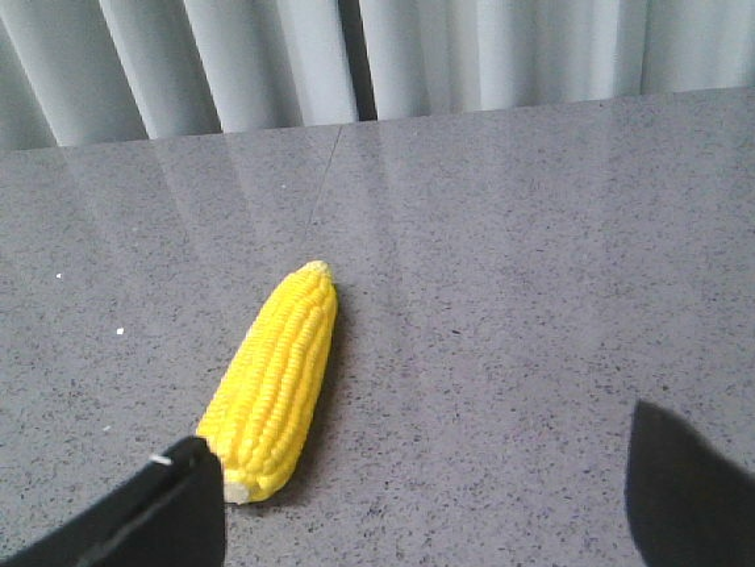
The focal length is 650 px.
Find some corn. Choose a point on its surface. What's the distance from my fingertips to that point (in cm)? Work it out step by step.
Where the fingertips would meet: at (433, 478), depth ~ 11.7 cm
Corn: at (258, 415), depth ~ 30.8 cm
Forward = object depth - fingertip depth = 30.8 - 11.7 = 19.1 cm
Right of the fingertips ~ -7.8 cm
Down from the fingertips ~ 2.2 cm
Total distance = sqrt(forward**2 + right**2 + down**2) = sqrt(19.1**2 + (-7.8)**2 + 2.2**2) = 20.7 cm
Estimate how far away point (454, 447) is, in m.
0.335
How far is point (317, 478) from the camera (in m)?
0.330
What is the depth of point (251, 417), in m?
0.308
